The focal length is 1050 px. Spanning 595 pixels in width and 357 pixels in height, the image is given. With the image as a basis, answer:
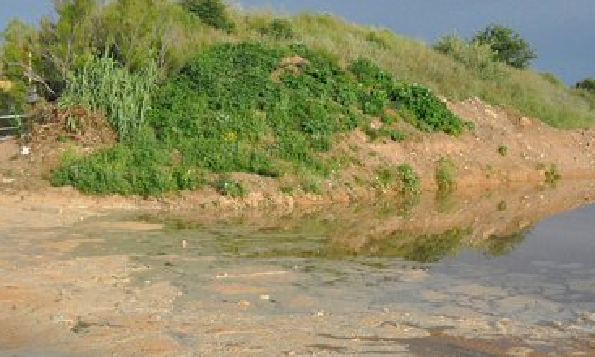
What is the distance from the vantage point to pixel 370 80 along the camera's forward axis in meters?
32.4

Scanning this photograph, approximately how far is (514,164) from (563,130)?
16.3 feet

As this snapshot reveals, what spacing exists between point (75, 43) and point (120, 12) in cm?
167

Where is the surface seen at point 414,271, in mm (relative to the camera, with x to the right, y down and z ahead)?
(1613, 1306, 14944)

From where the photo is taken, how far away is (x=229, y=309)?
1153cm

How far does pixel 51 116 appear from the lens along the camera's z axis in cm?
2688

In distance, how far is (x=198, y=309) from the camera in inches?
450

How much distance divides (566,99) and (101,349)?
40406 millimetres

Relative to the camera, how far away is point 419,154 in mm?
30224

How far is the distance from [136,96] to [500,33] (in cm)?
2957

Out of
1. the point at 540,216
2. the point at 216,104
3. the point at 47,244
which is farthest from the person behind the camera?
the point at 216,104

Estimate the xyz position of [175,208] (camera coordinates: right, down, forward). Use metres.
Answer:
(-2.64, 0.64, 22.82)

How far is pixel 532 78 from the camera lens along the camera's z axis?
4847cm

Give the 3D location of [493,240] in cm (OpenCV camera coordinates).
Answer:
(343, 112, 1909)

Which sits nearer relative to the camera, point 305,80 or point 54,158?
point 54,158

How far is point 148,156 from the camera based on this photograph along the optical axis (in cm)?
2463

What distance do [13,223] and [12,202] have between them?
3.07 m

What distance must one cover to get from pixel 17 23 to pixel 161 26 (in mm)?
7406

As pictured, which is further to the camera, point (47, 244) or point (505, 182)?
point (505, 182)

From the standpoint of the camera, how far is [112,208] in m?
22.0

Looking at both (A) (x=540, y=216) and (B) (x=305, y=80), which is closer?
(A) (x=540, y=216)

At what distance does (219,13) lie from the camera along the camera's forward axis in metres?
43.0

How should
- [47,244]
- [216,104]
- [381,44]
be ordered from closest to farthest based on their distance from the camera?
[47,244] → [216,104] → [381,44]
